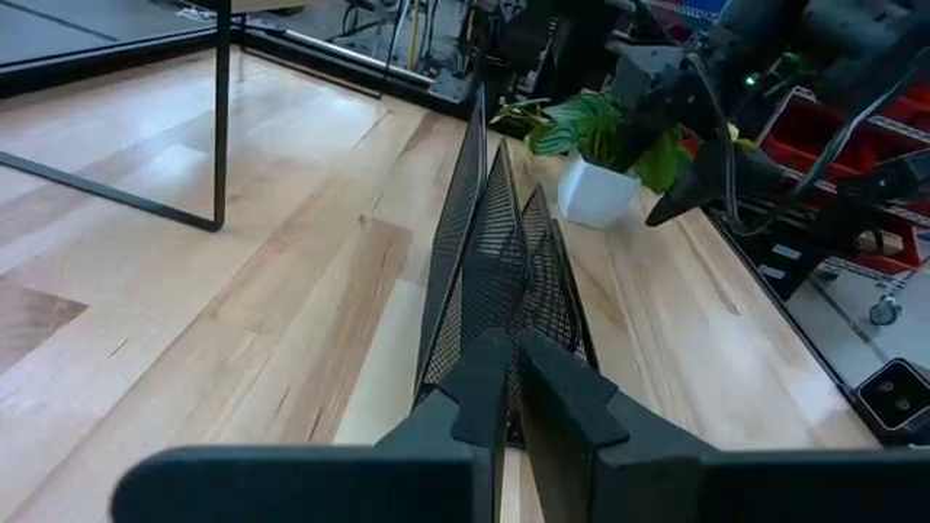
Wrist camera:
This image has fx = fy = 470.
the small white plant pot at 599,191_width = 0.079 m.
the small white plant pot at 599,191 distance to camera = 0.505 m.
